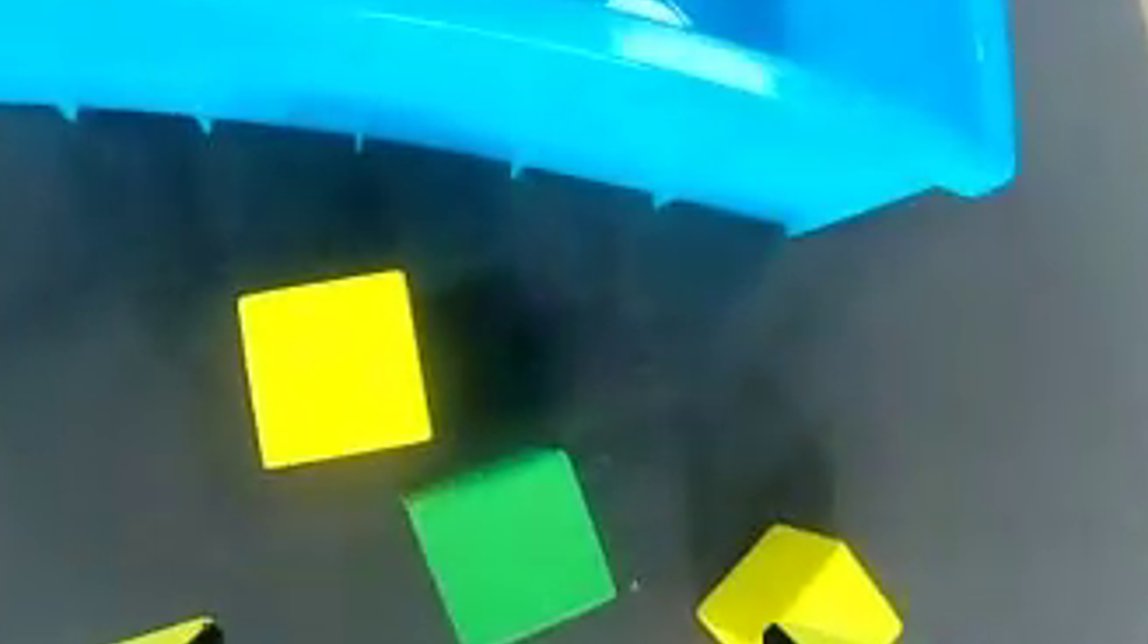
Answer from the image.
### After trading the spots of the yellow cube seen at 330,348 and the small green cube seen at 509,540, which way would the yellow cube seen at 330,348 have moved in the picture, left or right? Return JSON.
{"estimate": "right"}

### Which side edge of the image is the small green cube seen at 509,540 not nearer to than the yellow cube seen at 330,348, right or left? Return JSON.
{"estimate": "left"}

